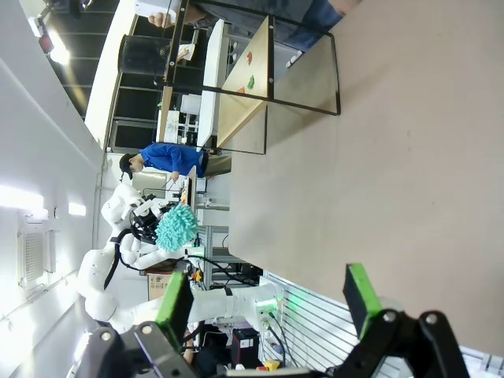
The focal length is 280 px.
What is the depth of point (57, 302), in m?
2.91
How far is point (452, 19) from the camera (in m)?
0.26
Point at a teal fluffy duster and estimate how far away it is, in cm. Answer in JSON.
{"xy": [177, 227], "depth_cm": 79.4}
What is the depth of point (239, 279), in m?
2.68
